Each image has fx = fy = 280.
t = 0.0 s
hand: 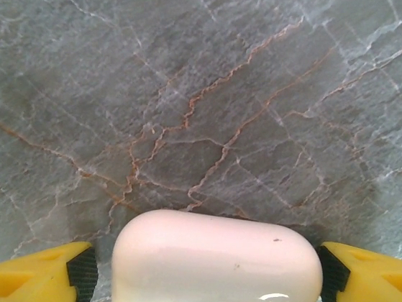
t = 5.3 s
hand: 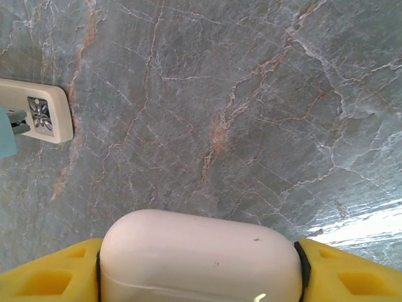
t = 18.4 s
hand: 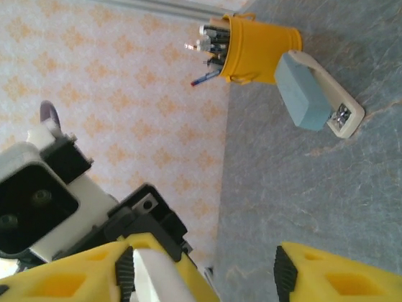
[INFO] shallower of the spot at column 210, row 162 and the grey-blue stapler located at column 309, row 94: the grey-blue stapler located at column 309, row 94
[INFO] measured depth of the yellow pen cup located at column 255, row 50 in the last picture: 40.5 cm
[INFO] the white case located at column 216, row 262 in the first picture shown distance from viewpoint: 7.5 cm
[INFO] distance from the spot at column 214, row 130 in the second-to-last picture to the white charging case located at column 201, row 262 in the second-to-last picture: 9.1 cm
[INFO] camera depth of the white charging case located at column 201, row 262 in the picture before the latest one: 7.1 cm
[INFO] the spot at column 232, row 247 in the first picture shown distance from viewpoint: 7.6 cm
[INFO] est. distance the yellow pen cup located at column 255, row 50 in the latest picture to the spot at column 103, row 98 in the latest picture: 47.0 cm
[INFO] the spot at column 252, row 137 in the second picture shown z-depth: 14.3 cm
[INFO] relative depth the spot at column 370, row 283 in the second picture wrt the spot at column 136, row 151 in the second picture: -11.5 cm
